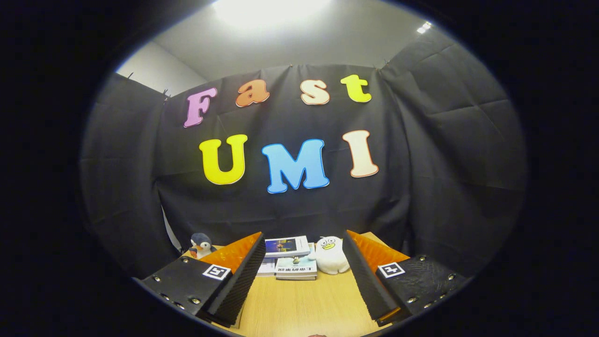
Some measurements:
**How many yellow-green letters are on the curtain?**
Two letters

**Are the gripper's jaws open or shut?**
Open

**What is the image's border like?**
The fisheye view is surrounded by a dark black border.

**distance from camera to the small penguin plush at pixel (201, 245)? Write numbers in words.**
fifty centimetres

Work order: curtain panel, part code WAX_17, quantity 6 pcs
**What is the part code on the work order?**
WAX_17

